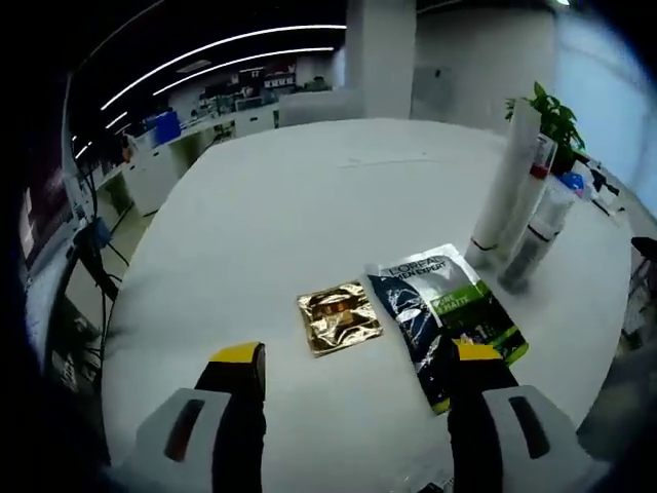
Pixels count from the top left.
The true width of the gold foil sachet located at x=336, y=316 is 6.1 centimetres.
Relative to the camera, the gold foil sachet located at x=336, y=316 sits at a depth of 18.8 centimetres.
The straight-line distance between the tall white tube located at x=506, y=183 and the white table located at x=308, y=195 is 28.5 centimetres.
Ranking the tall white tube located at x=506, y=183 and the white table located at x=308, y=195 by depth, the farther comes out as the white table.
